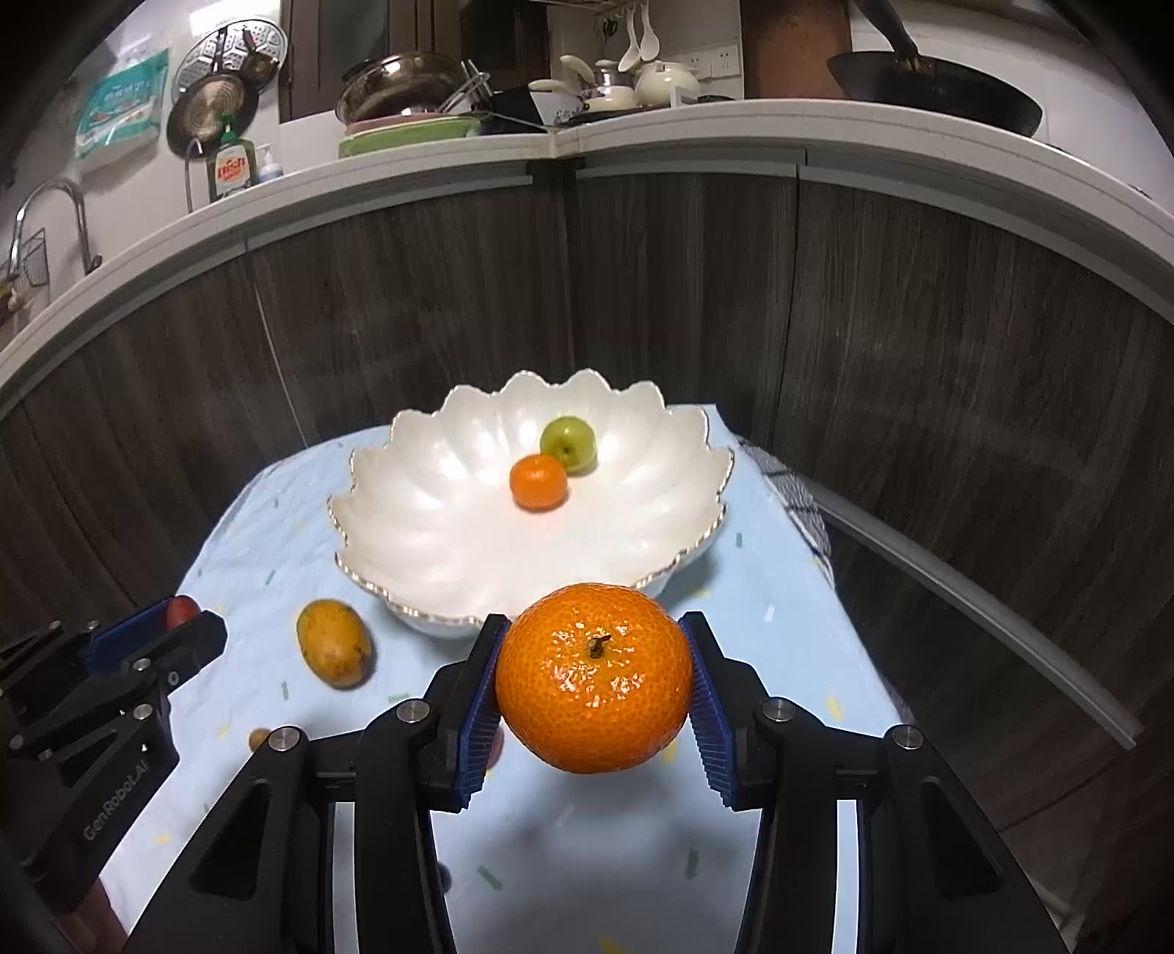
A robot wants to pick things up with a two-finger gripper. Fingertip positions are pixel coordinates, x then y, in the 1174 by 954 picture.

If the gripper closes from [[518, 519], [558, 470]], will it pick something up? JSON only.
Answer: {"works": true}

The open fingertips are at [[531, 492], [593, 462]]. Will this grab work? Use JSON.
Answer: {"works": false, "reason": "finger_hits_object"}

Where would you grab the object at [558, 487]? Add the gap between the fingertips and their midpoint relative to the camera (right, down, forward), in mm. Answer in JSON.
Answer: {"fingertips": [[505, 510], [572, 478]], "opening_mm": 62, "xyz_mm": [-42, -8, 356]}

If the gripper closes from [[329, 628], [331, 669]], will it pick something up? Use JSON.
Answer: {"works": false, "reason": "too_narrow"}

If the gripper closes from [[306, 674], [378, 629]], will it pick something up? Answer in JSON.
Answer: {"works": false, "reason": "blocked"}

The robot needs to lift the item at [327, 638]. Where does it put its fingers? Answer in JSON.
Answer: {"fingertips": [[297, 663], [376, 669]]}

